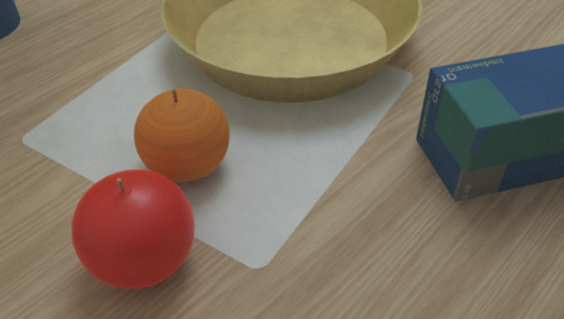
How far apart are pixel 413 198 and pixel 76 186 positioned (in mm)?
252

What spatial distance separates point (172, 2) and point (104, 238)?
0.964 ft

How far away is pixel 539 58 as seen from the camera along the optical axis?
1.371 ft

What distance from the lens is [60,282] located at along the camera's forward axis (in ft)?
1.229

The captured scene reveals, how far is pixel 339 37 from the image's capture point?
561 mm

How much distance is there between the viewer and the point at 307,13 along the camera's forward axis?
1.946 ft

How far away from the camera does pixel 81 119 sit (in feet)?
1.600

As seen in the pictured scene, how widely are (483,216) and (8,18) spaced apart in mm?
485

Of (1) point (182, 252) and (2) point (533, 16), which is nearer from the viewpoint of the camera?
(1) point (182, 252)

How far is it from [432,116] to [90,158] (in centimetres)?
26.6

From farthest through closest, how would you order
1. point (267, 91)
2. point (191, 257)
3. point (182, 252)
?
point (267, 91) > point (191, 257) > point (182, 252)

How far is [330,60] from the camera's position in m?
0.535

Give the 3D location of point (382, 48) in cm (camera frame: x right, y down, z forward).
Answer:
(9.5, -10.6, 54.7)

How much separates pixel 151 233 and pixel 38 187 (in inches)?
6.03

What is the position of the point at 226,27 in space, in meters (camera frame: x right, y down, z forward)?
(-0.056, -0.132, 0.577)

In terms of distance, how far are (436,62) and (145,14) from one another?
301mm

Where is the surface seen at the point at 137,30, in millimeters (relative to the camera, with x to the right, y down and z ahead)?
(-147, -130, 584)

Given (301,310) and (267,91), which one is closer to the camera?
(301,310)

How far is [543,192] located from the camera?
42.2 centimetres

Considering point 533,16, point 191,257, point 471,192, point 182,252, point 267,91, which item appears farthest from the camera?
point 533,16

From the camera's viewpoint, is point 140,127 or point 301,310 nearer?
point 301,310

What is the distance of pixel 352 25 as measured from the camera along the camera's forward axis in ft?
1.889

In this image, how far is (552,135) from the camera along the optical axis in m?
0.391
